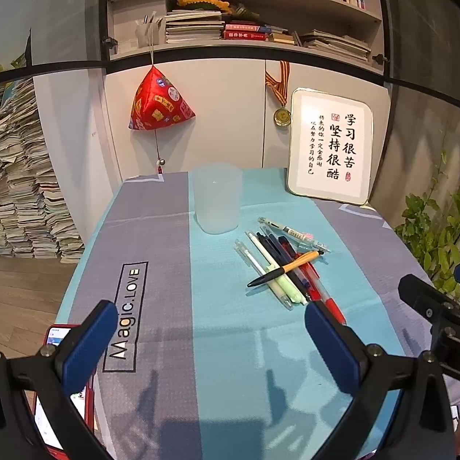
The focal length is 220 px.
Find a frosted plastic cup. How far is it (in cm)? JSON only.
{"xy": [217, 183], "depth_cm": 29.9}
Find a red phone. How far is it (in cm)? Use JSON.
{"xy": [81, 401], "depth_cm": 14.9}
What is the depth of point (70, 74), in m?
0.44
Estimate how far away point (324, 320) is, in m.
0.09
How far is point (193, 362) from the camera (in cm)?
20.0
